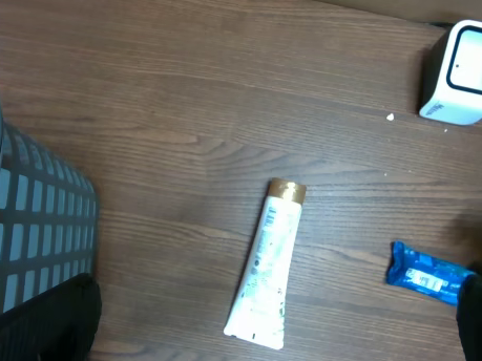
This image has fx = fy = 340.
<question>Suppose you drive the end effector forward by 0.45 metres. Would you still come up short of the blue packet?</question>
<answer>No.</answer>
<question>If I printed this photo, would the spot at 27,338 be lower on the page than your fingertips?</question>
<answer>Yes.</answer>
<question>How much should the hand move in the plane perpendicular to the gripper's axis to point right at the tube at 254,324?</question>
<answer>Left: 0.024 metres; down: 0.292 metres.</answer>
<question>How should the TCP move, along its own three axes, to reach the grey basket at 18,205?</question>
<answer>Left: 0.184 metres; down: 0.056 metres; forward: 0.138 metres.</answer>
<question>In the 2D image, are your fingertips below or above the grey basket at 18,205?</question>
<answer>Below.</answer>
